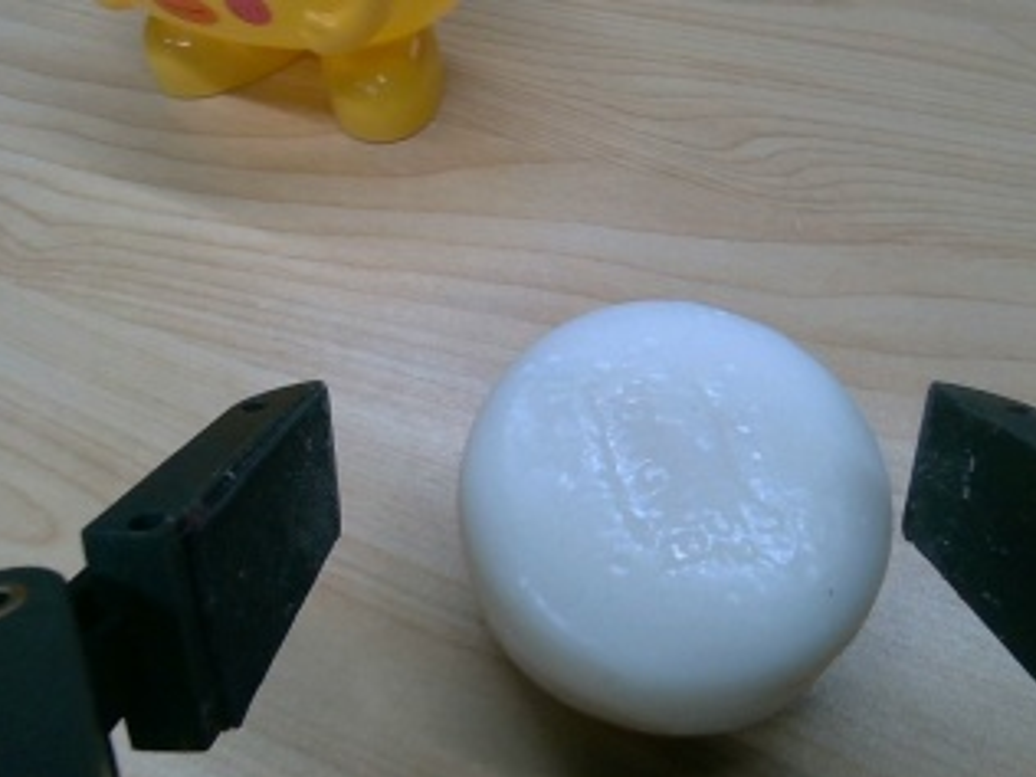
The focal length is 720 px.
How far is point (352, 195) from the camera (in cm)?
18.3
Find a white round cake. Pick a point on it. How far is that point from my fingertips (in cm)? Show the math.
Where the fingertips would meet: pixel (619, 434), depth ≈ 11.2 cm
White round cake: pixel (677, 496), depth ≈ 10.0 cm
Forward = object depth - fingertip depth = 10.0 - 11.2 = -1.2 cm
Right of the fingertips ≈ 0.7 cm
Down from the fingertips ≈ 0.8 cm
Straight-line distance = sqrt(forward^2 + right^2 + down^2) = sqrt((-1.2)^2 + 0.7^2 + 0.8^2) = 1.6 cm
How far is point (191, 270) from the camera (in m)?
0.172
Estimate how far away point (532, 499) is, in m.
0.100
